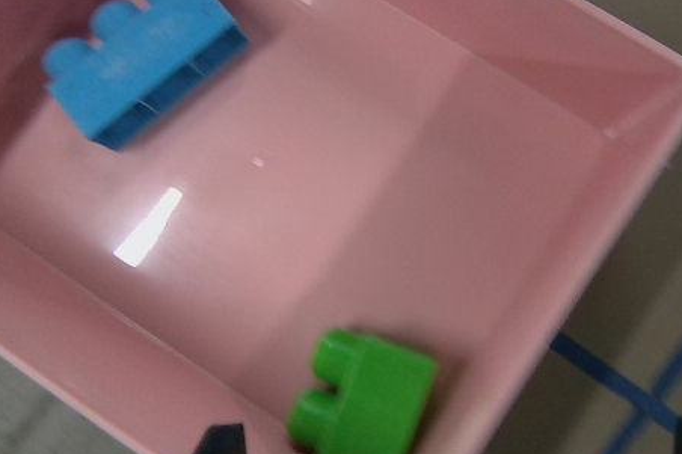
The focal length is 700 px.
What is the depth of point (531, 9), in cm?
29.8
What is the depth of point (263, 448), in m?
0.324
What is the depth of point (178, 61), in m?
0.350
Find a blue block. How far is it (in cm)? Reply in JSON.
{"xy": [115, 85], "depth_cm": 35.0}
